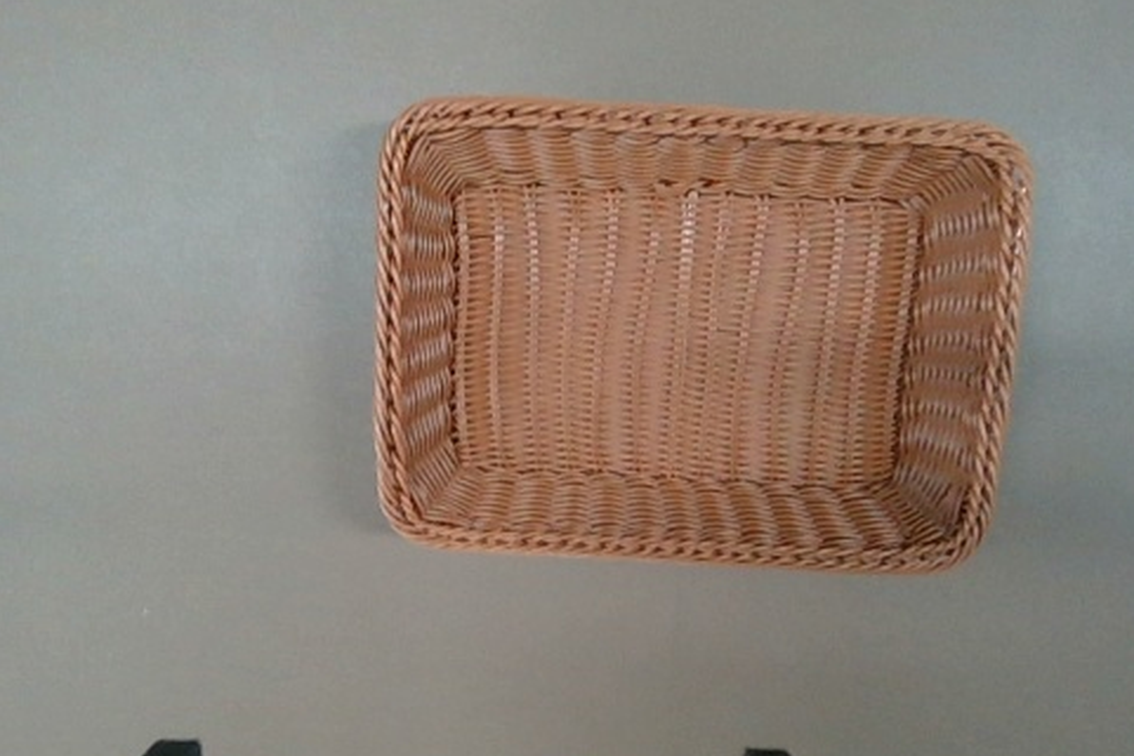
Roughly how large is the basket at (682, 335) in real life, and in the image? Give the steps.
Real size ≈ 34.4 cm
Opposite edges: (377, 316), (1012, 351)
Size in the image = √((1012 - 377)² + (351 - 316)²) = 636 px
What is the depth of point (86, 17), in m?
0.53
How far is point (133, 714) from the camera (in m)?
0.61
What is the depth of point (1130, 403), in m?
0.56
